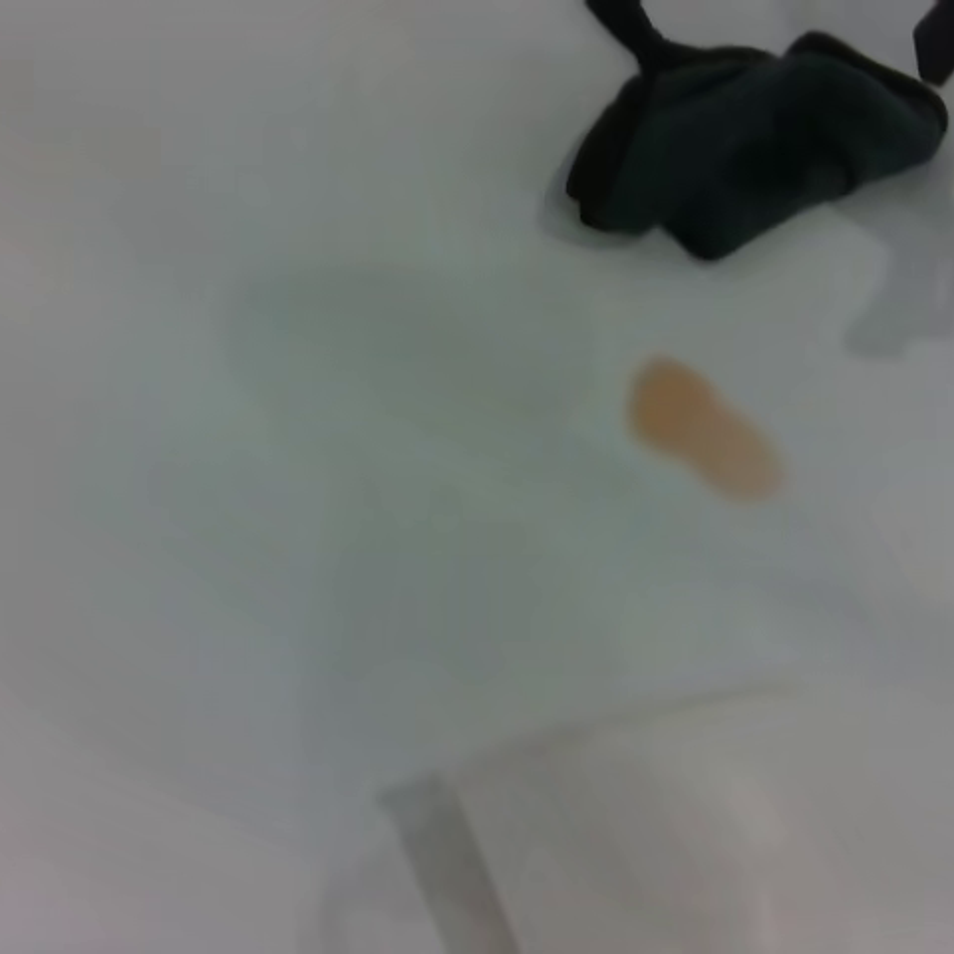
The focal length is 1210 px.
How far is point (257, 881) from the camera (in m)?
0.259
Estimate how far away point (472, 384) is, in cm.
33.6
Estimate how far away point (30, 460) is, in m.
0.301
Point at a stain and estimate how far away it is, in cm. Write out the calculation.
Location: (682, 418)
Edges: (634, 383), (781, 481)
Size in pixels = √((781 − 634)² + (481 − 383)²) = 177 px
True size ≈ 4.9 cm
Depth = focal length × true size ÷ size in pixels = 1210 × 4.9 ÷ 177 = 33.5 cm
